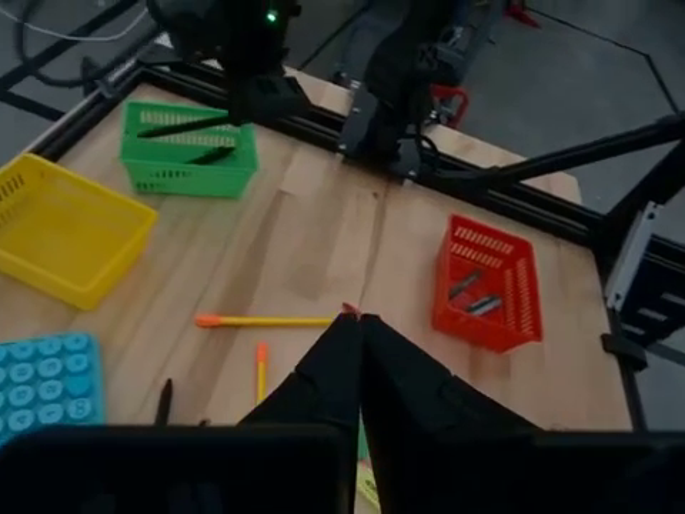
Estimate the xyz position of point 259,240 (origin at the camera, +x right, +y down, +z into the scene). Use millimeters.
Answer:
(-98, -19, 540)

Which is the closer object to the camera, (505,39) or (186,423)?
(186,423)

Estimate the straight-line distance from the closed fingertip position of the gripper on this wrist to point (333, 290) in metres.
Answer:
0.418

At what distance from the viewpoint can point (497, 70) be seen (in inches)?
126.37

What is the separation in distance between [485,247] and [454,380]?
1.836 feet

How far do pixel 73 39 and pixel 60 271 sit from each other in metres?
2.247

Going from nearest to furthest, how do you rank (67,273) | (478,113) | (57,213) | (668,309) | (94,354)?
1. (94,354)
2. (67,273)
3. (57,213)
4. (668,309)
5. (478,113)

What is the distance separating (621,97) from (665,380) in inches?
99.10

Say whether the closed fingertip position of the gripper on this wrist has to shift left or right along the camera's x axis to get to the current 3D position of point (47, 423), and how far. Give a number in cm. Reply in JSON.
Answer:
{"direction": "left", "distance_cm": 23.3}

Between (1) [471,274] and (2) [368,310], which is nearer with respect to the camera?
(2) [368,310]

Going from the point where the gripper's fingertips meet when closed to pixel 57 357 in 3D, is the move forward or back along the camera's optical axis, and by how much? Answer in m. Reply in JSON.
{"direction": "forward", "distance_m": 0.258}

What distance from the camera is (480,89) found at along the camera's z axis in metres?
2.954

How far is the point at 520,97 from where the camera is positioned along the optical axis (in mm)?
3036

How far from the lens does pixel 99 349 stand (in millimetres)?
393

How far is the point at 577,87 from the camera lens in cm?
340.6

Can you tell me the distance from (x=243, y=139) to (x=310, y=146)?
0.407 ft

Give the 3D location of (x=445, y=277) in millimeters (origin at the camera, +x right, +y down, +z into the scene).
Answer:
(115, 23, 524)

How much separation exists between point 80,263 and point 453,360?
40.4 cm

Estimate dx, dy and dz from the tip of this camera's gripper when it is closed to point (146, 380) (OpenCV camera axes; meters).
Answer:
(-0.179, 0.089, 0.290)

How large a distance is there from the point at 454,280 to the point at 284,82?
0.320 meters

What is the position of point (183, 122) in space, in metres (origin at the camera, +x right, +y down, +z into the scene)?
(-0.200, -0.170, 0.573)

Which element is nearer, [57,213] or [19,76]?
[57,213]

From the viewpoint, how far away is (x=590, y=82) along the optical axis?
356.0 cm

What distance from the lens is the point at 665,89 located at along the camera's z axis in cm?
392.1

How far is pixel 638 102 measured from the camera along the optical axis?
3.582 m

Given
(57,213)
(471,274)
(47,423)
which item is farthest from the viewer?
(471,274)

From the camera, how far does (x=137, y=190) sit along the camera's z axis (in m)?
0.530
